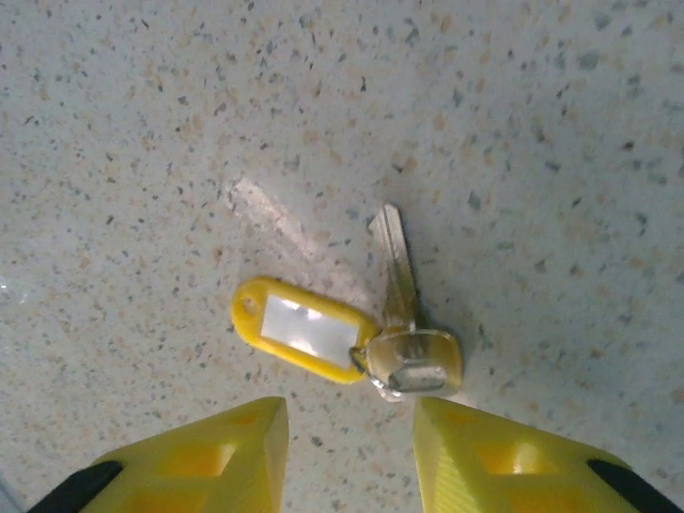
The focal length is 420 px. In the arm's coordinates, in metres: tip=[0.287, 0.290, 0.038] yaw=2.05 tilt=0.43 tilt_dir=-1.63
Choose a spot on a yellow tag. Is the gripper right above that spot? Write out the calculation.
Yellow tag: at (310, 330)
Going straight down, the gripper lands at: (378, 371)
Offset right in the picture ≈ -0.024 m
Offset up in the picture ≈ 0.006 m
Picture right, in the arm's axes = (cos(yaw), sin(yaw)) = (cos(2.05), sin(2.05)) = (-0.461, 0.887)
Picture up, in the arm's axes = (-sin(yaw), cos(yaw)) = (-0.887, -0.461)
Move = offset right · picture right + offset up · picture up = -0.024 · (-0.461, 0.887) + 0.006 · (-0.887, -0.461) = (0.006, -0.024) m
New position = tip + move = (0.287, 0.290) + (0.006, -0.024) = (0.293, 0.266) m
Length of the move = √(0.006² + (-0.024)²) = 0.025 m
Lined up (within 0.02 m)? 0.025 ≥ 0.02, so no
